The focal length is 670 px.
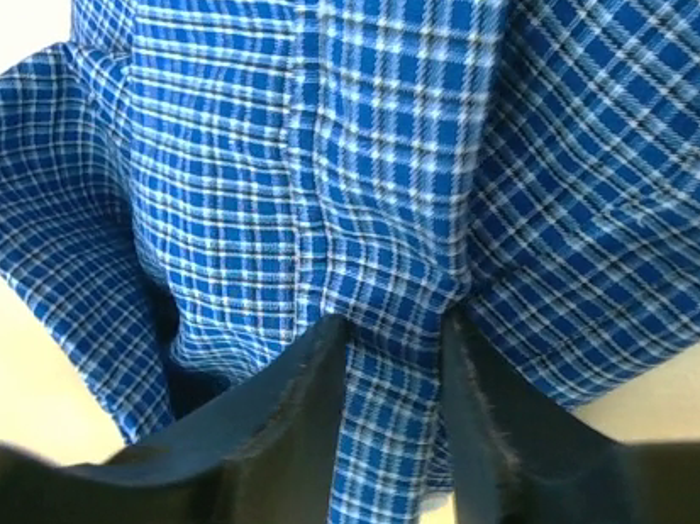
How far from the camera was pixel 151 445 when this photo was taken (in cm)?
8.0

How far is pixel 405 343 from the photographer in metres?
0.14

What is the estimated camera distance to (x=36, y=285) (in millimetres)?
192

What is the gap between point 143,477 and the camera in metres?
0.07

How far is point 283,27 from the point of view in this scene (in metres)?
0.13

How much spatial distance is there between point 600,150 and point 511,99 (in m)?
0.02

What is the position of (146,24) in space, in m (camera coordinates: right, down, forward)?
(-0.046, -0.055, 0.157)

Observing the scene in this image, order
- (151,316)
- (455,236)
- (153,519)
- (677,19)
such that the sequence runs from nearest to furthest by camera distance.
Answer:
1. (153,519)
2. (677,19)
3. (455,236)
4. (151,316)

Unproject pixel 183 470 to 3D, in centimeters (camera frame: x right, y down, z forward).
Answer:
(-1.6, 2.0, 6.7)

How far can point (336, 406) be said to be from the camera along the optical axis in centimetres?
13.2

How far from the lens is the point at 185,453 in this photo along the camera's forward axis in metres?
0.08

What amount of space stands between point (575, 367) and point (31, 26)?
0.939 feet

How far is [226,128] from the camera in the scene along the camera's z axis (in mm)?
148

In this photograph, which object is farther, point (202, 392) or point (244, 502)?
point (202, 392)

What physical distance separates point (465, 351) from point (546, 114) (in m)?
0.05

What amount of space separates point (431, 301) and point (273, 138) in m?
0.05

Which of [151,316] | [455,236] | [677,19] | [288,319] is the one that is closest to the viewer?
[677,19]

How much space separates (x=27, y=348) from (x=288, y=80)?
0.42m

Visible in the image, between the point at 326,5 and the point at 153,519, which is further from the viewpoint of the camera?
the point at 326,5

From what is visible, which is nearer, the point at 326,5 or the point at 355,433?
the point at 326,5

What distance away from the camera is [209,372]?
0.19 meters

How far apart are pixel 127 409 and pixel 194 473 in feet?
0.44

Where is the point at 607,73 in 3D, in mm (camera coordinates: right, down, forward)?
(43, -31, 107)
